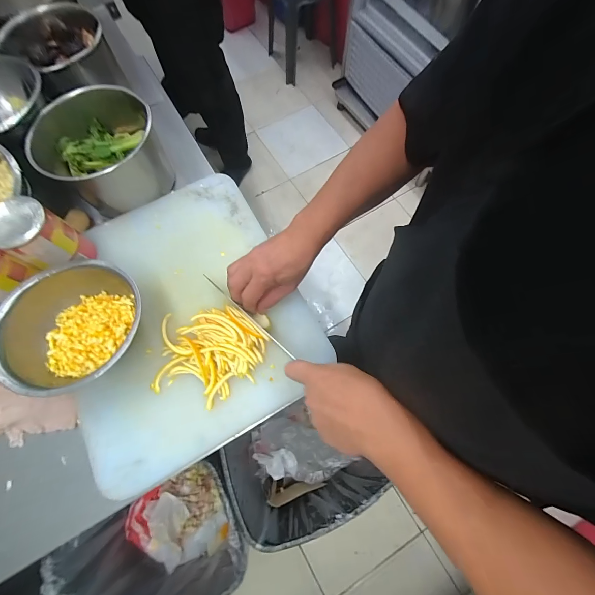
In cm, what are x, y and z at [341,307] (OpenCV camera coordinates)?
(20.8, 4.9, 132.9)

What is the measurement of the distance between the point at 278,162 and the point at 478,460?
1.659m

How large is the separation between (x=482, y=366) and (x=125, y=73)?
2.536 feet

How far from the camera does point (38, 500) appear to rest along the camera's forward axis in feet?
1.203

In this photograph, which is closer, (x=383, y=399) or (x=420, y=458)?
(x=420, y=458)

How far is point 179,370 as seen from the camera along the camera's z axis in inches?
15.41

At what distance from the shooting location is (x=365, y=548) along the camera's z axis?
103.5 centimetres

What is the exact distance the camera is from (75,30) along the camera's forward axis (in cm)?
51.9

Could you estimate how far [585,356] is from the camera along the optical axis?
0.301m

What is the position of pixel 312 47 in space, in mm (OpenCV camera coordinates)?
(102, -1704, 1937)

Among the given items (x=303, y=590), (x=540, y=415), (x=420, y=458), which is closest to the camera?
(x=420, y=458)

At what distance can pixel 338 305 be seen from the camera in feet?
4.380

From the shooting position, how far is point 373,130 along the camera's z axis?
34.1cm

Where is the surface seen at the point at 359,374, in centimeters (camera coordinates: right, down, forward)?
(6.3, 7.8, 28.8)

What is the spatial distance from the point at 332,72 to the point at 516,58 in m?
2.126

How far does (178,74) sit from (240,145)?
364 mm

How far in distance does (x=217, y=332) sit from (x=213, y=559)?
72.9 cm

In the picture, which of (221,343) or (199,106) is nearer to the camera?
(221,343)

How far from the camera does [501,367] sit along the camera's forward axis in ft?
1.103

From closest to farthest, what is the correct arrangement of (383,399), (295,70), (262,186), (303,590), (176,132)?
1. (383,399)
2. (176,132)
3. (303,590)
4. (262,186)
5. (295,70)

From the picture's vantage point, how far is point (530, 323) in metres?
0.335

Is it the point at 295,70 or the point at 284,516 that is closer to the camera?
the point at 284,516

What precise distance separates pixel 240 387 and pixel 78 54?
23.47 inches
